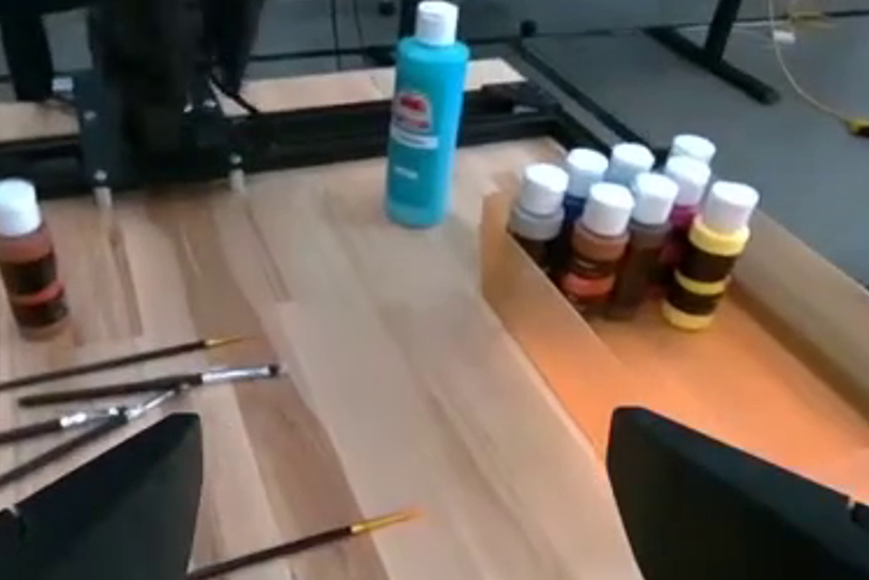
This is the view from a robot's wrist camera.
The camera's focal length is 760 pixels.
Input: Tell me the distance from the viewpoint to the thin paintbrush at [217, 341]. Answer in cm.
Output: 48.0
Input: How much does the blue bottle at [429, 52] measure along its longest side in cm?
Output: 16.7
Input: Is the blue bottle at [429, 52] more than 2 centimeters in width? True or false?
Output: true
Input: Camera distance of the blue bottle at [429, 52] in cm?
Output: 51.2
